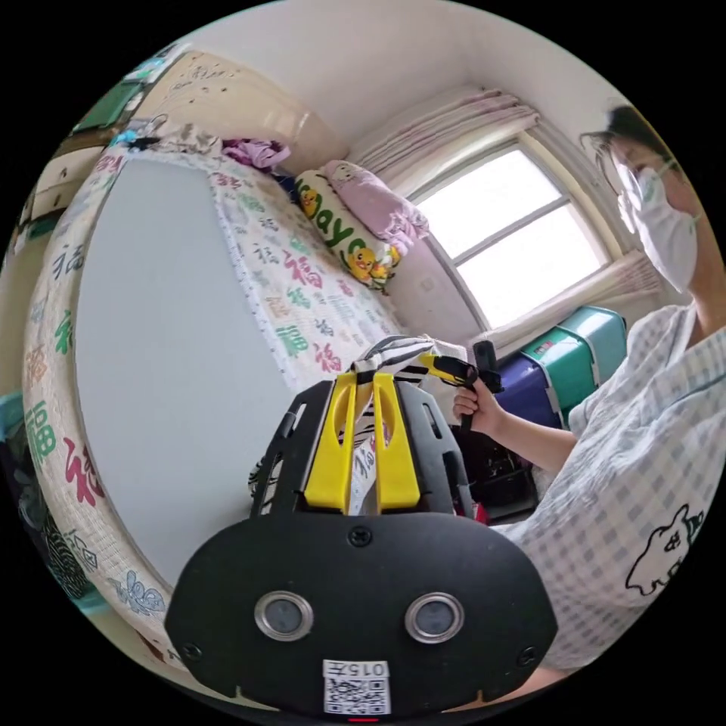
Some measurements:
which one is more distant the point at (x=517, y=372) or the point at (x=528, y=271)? Probably the point at (x=528, y=271).
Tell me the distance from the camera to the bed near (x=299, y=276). Somewhere near 66.4 centimeters.
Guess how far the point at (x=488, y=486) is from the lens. The depth is 89.9 centimeters.
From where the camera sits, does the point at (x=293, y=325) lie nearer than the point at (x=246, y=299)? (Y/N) N
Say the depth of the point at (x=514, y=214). Estimated at 103.5 centimeters.
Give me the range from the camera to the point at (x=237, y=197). 57.4 centimeters or so.
